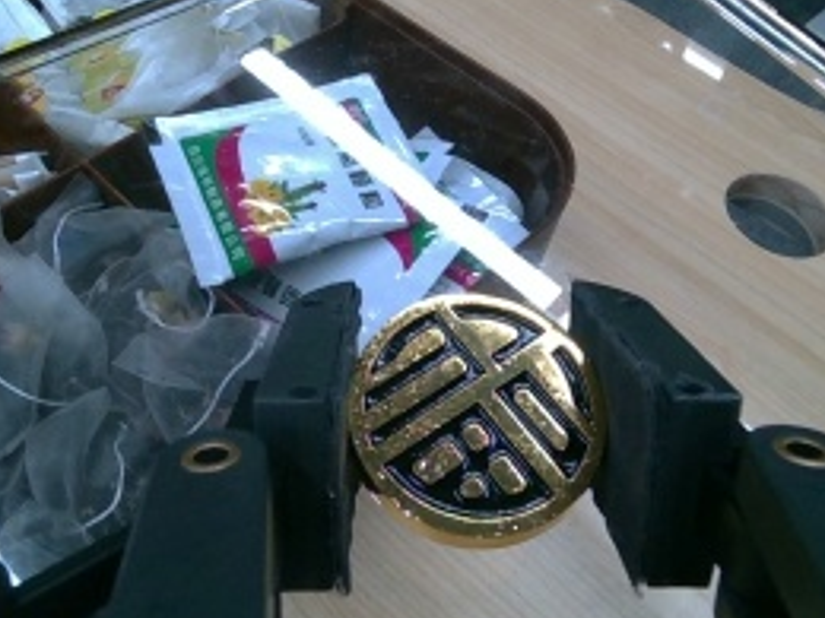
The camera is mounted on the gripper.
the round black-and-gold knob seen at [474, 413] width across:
3.2 centimeters
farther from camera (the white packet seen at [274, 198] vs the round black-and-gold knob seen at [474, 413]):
the white packet
